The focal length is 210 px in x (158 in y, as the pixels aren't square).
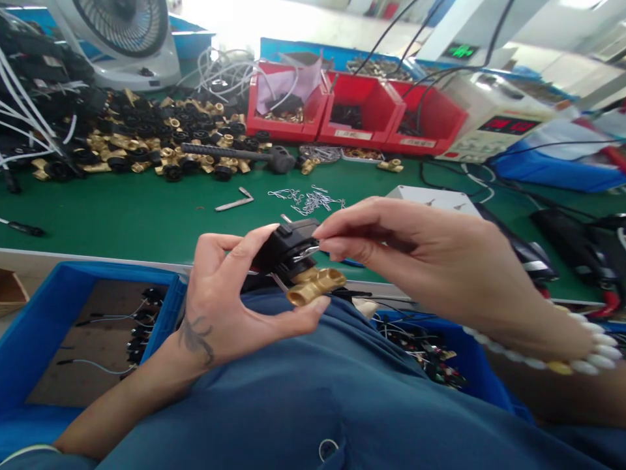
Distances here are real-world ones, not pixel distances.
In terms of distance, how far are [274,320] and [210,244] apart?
0.08 meters

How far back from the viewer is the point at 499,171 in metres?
0.66

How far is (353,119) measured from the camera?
0.63 meters

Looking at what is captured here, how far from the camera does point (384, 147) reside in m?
0.56

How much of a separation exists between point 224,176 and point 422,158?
50.8 centimetres

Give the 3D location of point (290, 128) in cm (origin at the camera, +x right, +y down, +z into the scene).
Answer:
(-5.4, -30.5, 46.4)

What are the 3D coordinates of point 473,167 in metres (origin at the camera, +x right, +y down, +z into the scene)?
(0.379, -0.222, 0.662)

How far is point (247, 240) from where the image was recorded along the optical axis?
0.13 metres

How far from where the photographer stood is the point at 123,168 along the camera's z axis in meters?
0.30

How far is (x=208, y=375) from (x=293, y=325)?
152mm

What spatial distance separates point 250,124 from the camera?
435 mm

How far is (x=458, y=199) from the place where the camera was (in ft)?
1.32

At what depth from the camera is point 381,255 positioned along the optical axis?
0.13m

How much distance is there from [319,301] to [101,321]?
1.06 m

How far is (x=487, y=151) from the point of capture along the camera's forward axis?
63.6 centimetres

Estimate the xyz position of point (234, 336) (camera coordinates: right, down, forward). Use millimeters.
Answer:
(-48, 85, 117)
